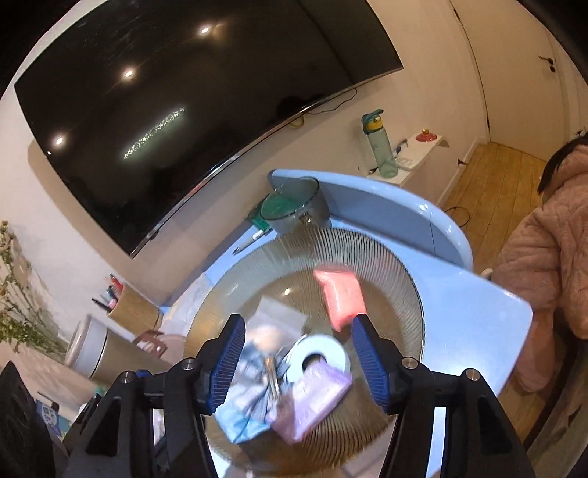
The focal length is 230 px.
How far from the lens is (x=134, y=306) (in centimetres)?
40.4

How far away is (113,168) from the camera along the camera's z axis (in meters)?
0.334

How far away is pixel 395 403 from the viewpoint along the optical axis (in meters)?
0.062

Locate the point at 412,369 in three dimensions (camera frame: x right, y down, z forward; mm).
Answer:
(46, 44, 71)

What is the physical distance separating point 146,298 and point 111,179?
0.334 meters

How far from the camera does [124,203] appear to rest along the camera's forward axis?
1.249ft

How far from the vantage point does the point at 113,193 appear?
0.355m

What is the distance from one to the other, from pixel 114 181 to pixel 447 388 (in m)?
0.566

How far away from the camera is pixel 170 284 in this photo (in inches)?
21.22

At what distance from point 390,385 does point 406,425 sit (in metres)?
0.021

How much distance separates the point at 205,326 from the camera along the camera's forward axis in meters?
0.323

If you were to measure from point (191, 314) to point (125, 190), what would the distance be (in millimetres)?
308

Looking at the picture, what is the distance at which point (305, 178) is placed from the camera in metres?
0.394

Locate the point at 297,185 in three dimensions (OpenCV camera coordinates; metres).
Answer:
(0.006, -0.134, 0.422)

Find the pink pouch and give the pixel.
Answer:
(340, 294)
